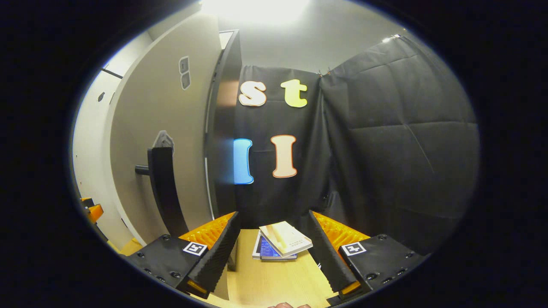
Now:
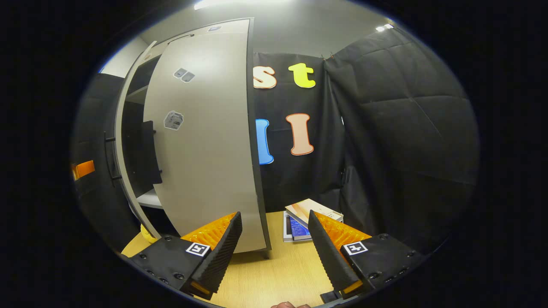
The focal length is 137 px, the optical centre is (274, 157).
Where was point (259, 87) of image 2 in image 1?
[247, 105]
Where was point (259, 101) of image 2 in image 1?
[245, 120]
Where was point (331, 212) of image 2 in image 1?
[302, 237]
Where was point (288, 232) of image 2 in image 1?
[257, 250]
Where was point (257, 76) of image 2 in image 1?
[247, 92]
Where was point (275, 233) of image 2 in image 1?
[246, 249]
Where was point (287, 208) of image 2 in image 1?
[260, 228]
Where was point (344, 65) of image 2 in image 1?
[339, 83]
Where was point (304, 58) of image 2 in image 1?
[299, 74]
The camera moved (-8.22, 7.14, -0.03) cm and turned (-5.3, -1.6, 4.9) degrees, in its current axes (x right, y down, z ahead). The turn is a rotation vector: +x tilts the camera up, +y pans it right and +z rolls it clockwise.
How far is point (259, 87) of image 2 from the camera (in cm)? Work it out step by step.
Match in image 1: (247, 105)
Lens distortion: too large to triangulate
Estimated depth ≈ 74.6 cm
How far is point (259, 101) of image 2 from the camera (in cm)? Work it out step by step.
Match in image 1: (245, 120)
Lens distortion: too large to triangulate
Estimated depth ≈ 74.4 cm
